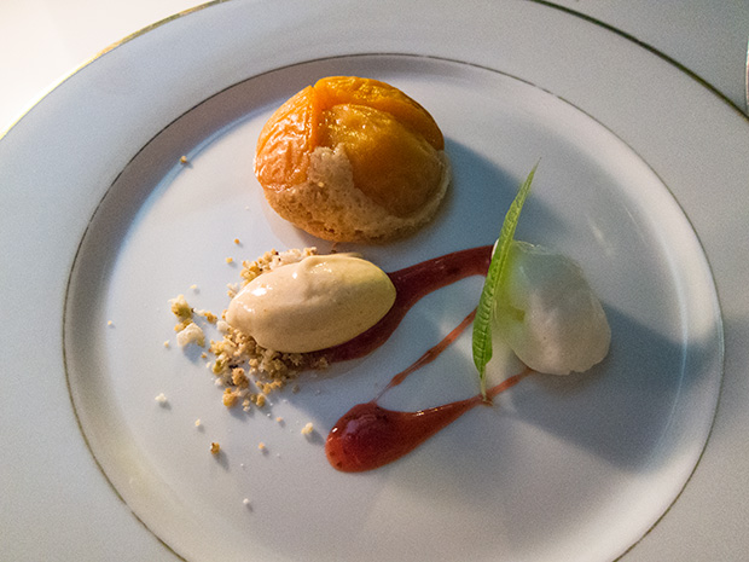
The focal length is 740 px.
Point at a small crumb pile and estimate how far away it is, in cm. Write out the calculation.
Pixel: (242, 348)
Edge pixels: (242, 262), (248, 410)
Apparent size = √((248 − 242)² + (410 − 262)²) = 148 px
Actual size ≈ 4.6 cm
Distance from the camera = focal length × actual size / apparent size = 740 × 4.6 / 148 = 23.0 cm
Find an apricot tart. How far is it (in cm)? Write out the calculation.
Pixel: (352, 161)
Edge pixels: (257, 146), (448, 178)
Apparent size = √((448 − 257)² + (178 − 146)²) = 194 px
Actual size ≈ 6.6 cm
Distance from the camera = focal length × actual size / apparent size = 740 × 6.6 / 194 = 25.2 cm
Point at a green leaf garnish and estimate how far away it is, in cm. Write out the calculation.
Pixel: (494, 282)
Edge pixels: (485, 398), (535, 166)
Apparent size = √((535 − 485)² + (398 − 166)²) = 237 px
Actual size ≈ 6.7 cm
Distance from the camera = focal length × actual size / apparent size = 740 × 6.7 / 237 = 20.9 cm
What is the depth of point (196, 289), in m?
0.251
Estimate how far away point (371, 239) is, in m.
0.259
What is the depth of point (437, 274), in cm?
25.1
